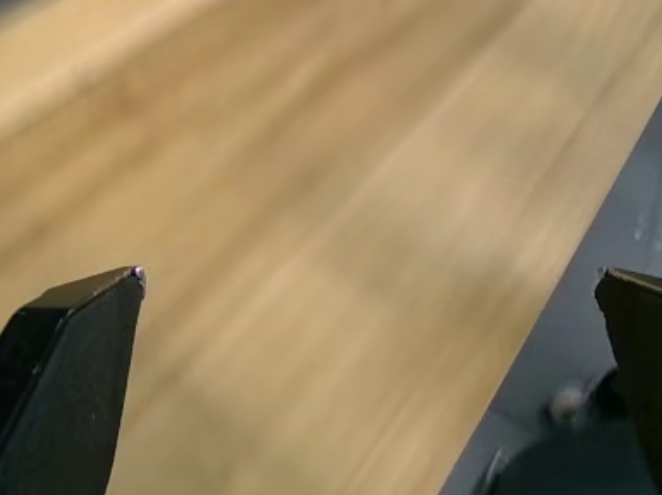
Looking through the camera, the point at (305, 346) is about 27.1 centimeters away.
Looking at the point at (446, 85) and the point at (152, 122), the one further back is the point at (446, 85).
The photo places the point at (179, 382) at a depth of 25.1 centimeters.
